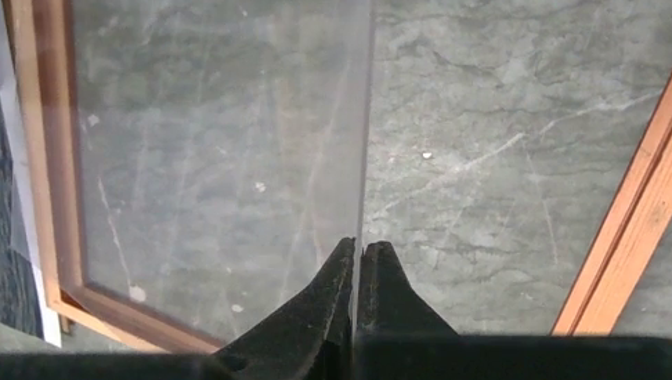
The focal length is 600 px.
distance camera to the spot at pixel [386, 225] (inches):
12.3
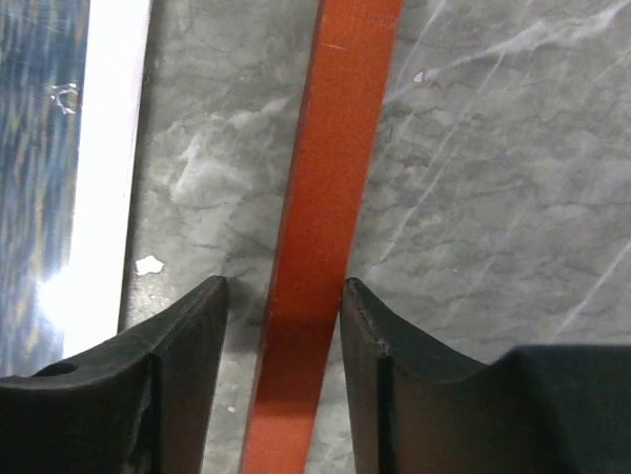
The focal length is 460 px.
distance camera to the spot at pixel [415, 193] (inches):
6.0
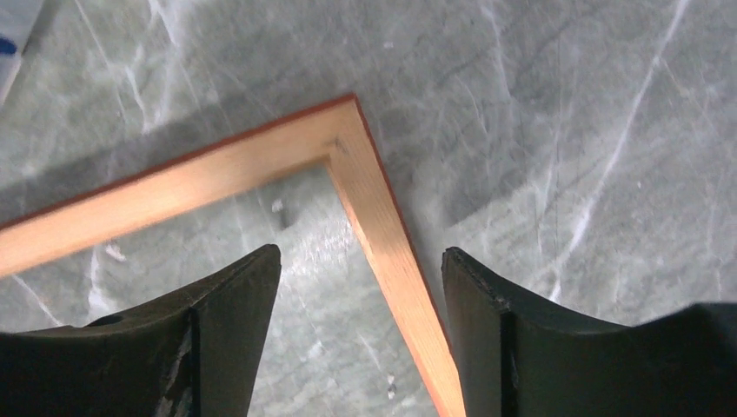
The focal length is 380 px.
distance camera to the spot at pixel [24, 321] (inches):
7.1
